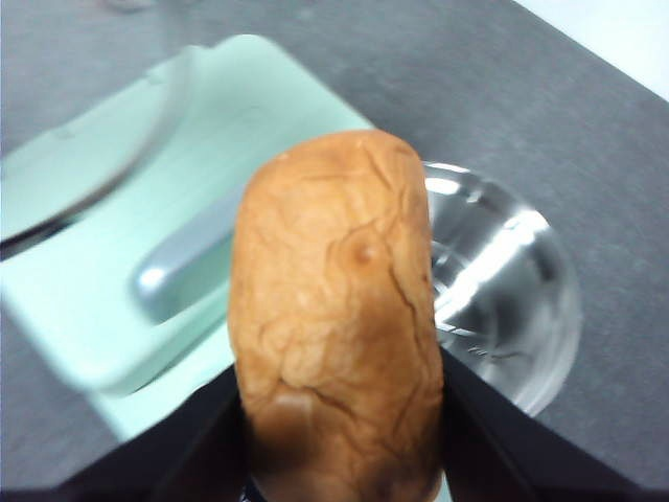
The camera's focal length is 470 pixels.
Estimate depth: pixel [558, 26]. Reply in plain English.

Pixel [558, 26] has a depth from the camera of 20.7 inches.

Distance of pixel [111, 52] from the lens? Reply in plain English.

Pixel [111, 52] is at a depth of 18.2 inches.

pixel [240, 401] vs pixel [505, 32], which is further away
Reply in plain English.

Out of pixel [240, 401] and pixel [505, 32], the one further from the camera is pixel [505, 32].

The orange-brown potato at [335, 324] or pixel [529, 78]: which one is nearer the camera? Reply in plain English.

Of the orange-brown potato at [335, 324] and pixel [529, 78], nearest the camera position is the orange-brown potato at [335, 324].

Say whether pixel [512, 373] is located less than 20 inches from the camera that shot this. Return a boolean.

True

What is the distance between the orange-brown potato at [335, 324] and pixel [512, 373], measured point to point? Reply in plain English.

A string stretched from the orange-brown potato at [335, 324] to pixel [512, 373] would measure 7.7 inches.

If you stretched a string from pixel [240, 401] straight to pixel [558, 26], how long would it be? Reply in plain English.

The straight-line distance between pixel [240, 401] and pixel [558, 26] is 22.6 inches.

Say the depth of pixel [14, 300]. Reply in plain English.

The camera sees pixel [14, 300] at a depth of 11.0 inches.

